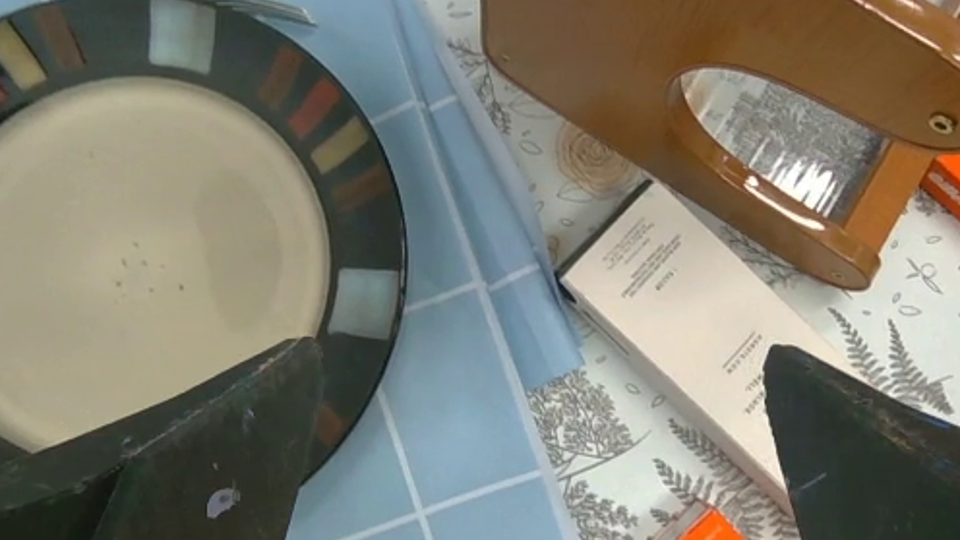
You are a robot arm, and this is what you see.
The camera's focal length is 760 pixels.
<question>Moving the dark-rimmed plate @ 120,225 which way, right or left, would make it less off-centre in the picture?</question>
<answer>Right</answer>
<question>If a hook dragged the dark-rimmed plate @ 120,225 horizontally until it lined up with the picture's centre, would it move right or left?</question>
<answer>Right</answer>
